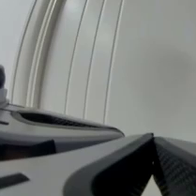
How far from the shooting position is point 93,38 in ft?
1.719

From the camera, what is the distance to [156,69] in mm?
459

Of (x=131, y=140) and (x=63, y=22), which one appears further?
(x=63, y=22)

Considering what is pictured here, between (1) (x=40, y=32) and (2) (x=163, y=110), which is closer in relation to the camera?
(2) (x=163, y=110)

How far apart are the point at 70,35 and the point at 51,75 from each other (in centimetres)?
17.4

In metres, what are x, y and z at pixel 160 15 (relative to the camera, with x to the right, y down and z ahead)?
(0.218, -0.313, 0.439)

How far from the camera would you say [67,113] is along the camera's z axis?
0.566 meters

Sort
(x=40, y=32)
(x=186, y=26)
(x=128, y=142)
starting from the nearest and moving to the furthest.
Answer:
1. (x=128, y=142)
2. (x=186, y=26)
3. (x=40, y=32)

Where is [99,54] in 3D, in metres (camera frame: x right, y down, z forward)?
(0.002, -0.156, 0.518)

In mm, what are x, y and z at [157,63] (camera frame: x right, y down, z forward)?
(202, -119, 457)

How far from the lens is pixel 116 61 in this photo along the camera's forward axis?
500 millimetres

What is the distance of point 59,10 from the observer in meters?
0.567

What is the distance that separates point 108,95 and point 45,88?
255 mm

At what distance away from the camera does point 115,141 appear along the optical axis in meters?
0.106

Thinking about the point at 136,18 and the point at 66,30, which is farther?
the point at 66,30

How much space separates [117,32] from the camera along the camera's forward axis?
1.621 feet

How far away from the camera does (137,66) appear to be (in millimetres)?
479

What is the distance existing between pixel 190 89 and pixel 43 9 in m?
0.669

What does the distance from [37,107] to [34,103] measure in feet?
0.071

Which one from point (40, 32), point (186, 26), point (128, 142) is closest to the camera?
point (128, 142)

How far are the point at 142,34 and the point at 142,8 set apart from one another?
11.6 centimetres

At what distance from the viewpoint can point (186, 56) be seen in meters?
0.422
